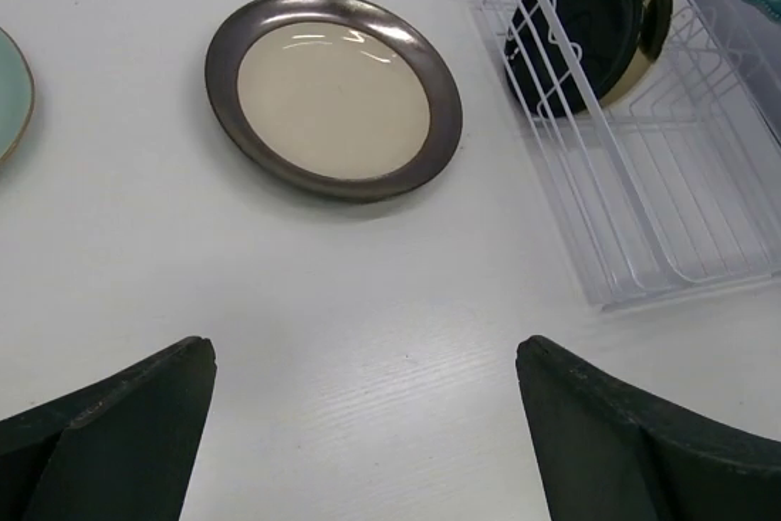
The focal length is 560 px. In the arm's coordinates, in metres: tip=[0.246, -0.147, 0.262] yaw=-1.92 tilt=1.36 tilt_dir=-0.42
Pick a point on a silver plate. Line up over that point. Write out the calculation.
Silver plate: pixel (274, 12)
Going straight down, the gripper lands at: (272, 470)
Offset right in the picture ≈ -0.034 m
Offset up in the picture ≈ 0.380 m
Picture right, in the arm's axes = (cos(yaw), sin(yaw)) = (cos(-1.92), sin(-1.92)) = (-0.342, -0.940)
Picture up, in the arm's axes = (-sin(yaw), cos(yaw)) = (0.940, -0.342)
Move = offset right × picture right + offset up × picture up = -0.034 × (-0.342, -0.940) + 0.380 × (0.940, -0.342) = (0.369, -0.098) m
New position = tip + move = (0.246, -0.147) + (0.369, -0.098) = (0.615, -0.245) m
Distance to move = √(0.369² + (-0.098)²) = 0.382 m
Lined up already (within 0.02 m)? 0.382 ≥ 0.02, so no
